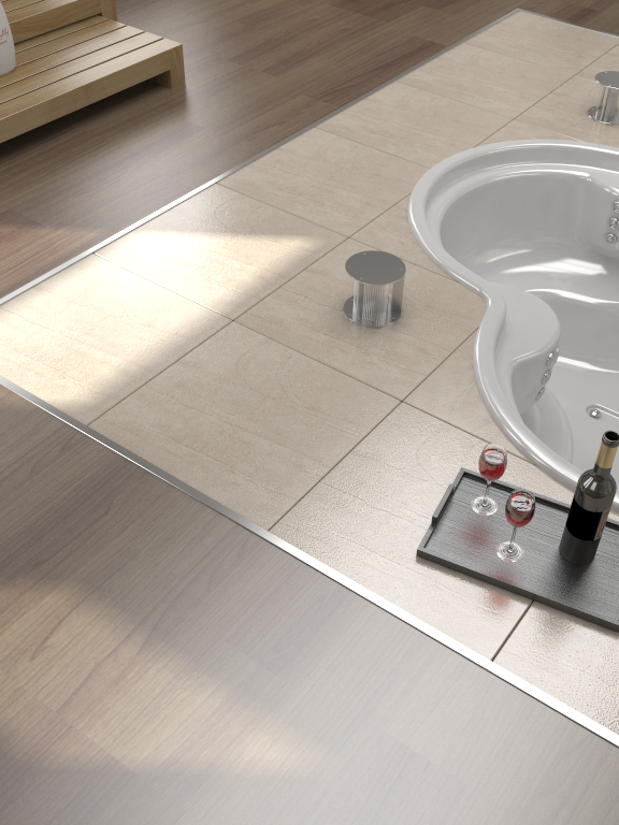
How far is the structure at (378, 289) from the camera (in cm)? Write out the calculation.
Opposite edges: (374, 250), (374, 327)
Actual size ≈ 19.3 cm
Size in the image = 327 - 250 = 77 px
Focal length ≈ 950 px
Distance from the camera = focal length × actual size / size in the image = 950 × 19.3 / 77 = 238.1 cm
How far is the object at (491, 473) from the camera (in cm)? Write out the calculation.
Opposite edges: (496, 444), (480, 515)
Actual size ≈ 14.2 cm
Size in the image = √((496 - 480)² + (515 - 444)²) = 73 px
Distance from the camera = focal length × actual size / size in the image = 950 × 14.2 / 73 = 184.8 cm
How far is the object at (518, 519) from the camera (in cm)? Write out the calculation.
Opposite edges: (525, 490), (507, 561)
Actual size ≈ 13.8 cm
Size in the image = √((525 - 507)² + (561 - 490)²) = 73 px
Distance from the camera = focal length × actual size / size in the image = 950 × 13.8 / 73 = 179.6 cm
